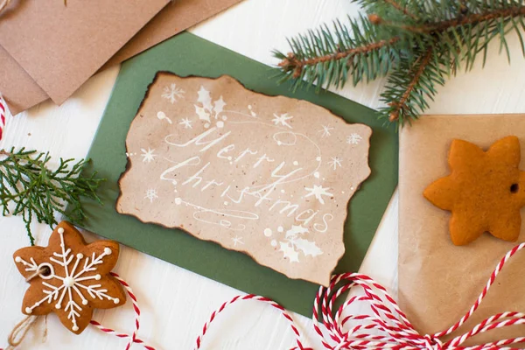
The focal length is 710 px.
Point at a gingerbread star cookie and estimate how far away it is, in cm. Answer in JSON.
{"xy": [70, 277], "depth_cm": 42.5}
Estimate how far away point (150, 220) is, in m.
0.430
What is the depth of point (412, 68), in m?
0.405
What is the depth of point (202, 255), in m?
0.434
